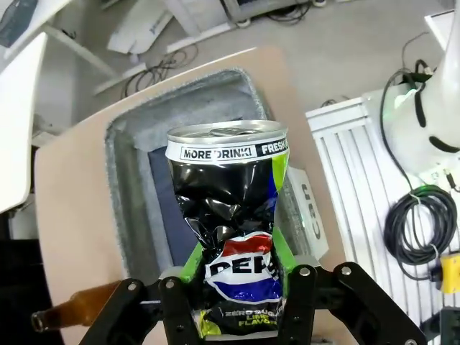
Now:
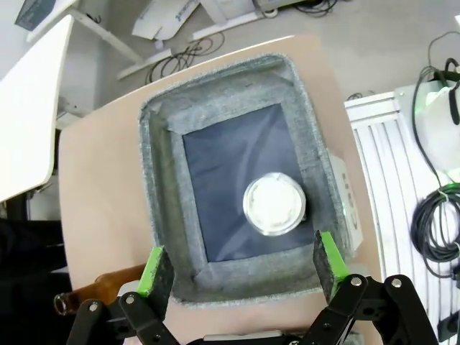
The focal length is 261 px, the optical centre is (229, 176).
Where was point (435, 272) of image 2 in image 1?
[412, 275]
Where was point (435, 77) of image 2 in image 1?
[403, 80]
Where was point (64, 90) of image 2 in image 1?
[40, 107]
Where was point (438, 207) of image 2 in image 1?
[411, 210]
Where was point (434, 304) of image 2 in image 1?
[414, 307]
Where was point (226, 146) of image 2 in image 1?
hidden
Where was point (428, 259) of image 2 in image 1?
[403, 263]
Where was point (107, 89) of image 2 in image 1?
[84, 105]
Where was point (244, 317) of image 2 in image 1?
hidden
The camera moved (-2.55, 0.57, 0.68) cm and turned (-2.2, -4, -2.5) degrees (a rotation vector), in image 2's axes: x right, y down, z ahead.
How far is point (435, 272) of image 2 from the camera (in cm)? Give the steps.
In image 1: (412, 275)
Lens distortion: too large to triangulate
Depth ~ 37.0 cm
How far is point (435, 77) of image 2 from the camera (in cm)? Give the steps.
In image 1: (403, 80)
Lens distortion: too large to triangulate
Depth ~ 39.0 cm
